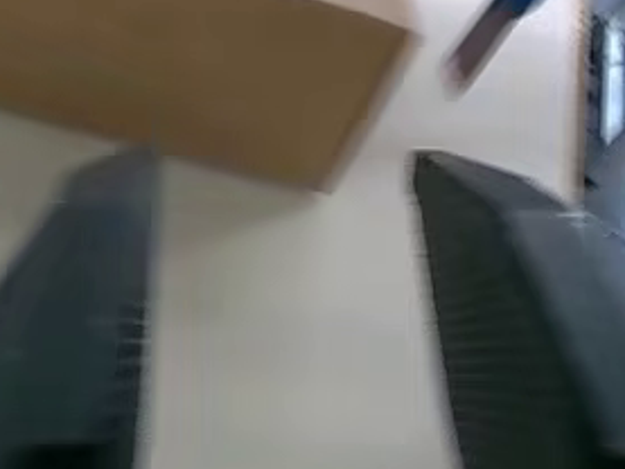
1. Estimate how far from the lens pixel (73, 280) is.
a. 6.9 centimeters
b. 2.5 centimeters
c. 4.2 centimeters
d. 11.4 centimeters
a
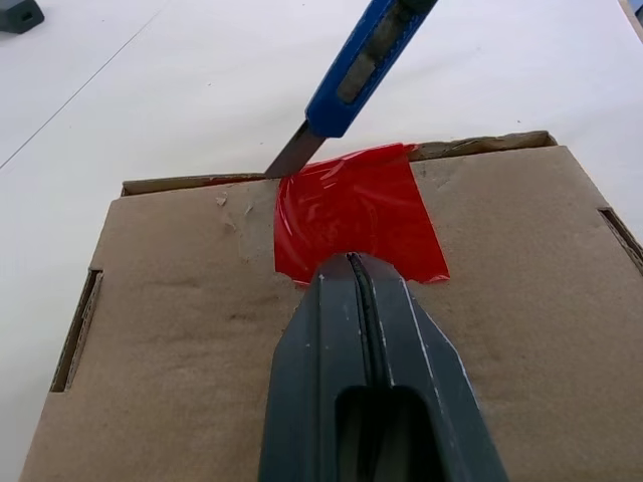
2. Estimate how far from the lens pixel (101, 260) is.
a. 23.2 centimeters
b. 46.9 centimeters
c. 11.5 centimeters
c
